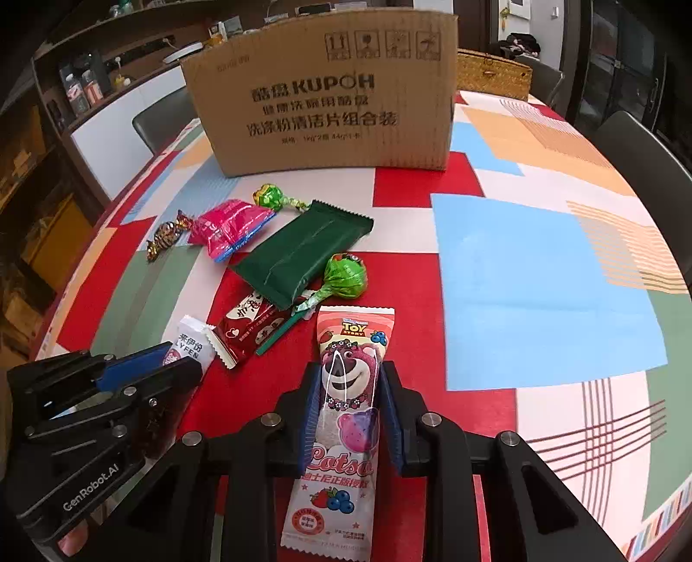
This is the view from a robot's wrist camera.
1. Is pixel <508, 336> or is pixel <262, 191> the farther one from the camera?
pixel <262, 191>
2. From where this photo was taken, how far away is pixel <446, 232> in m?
0.175 m
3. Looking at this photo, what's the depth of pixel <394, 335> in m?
0.140 m
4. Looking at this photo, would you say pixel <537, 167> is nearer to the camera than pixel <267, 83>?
nope
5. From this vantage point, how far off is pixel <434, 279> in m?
0.156 m
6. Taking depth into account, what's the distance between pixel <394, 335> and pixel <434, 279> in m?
0.044 m
